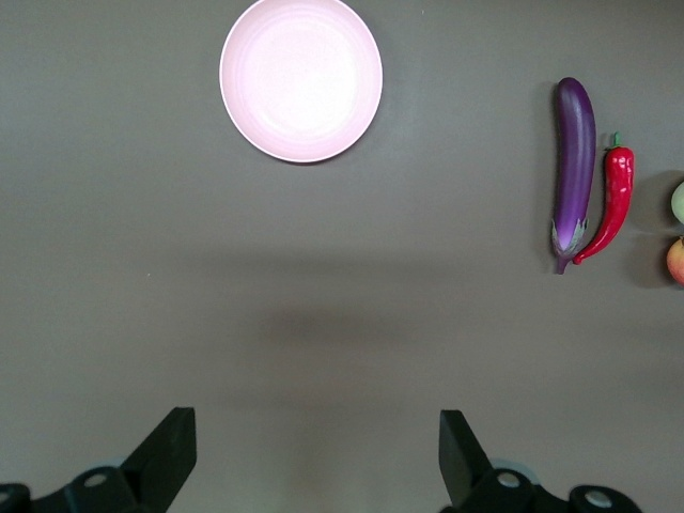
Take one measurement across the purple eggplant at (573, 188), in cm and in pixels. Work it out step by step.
Physical size ≈ 22.1 cm
Opposite edges: (571, 257), (577, 81)
Apparent size = √((577 − 571)² + (257 − 81)²) = 176 px
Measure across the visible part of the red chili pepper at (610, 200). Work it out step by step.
Physical size ≈ 14.0 cm
Opposite edges: (594, 253), (627, 148)
Apparent size = √((627 − 594)² + (253 − 148)²) = 110 px
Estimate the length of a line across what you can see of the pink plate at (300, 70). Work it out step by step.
Physical size ≈ 19.6 cm
Opposite edges: (220, 81), (382, 81)
Apparent size = 382 − 220 = 162 px
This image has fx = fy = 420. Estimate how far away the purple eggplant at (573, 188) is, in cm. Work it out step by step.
Depth = focal length × physical size / apparent size = 420 × 22.1 / 176 = 52.7 cm
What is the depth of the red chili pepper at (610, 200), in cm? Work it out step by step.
Depth = focal length × physical size / apparent size = 420 × 14.0 / 110 = 53.5 cm
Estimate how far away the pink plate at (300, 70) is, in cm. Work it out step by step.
Depth = focal length × physical size / apparent size = 420 × 19.6 / 162 = 50.8 cm
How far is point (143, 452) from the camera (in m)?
0.118
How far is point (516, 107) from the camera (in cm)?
53.3
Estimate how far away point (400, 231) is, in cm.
56.4
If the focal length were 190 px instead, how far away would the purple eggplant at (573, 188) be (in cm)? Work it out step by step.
Depth = focal length × physical size / apparent size = 190 × 22.1 / 176 = 23.9 cm
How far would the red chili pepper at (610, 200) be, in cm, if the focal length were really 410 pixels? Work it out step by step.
Depth = focal length × physical size / apparent size = 410 × 14.0 / 110 = 52.2 cm
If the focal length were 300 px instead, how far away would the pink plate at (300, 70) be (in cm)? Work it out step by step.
Depth = focal length × physical size / apparent size = 300 × 19.6 / 162 = 36.3 cm
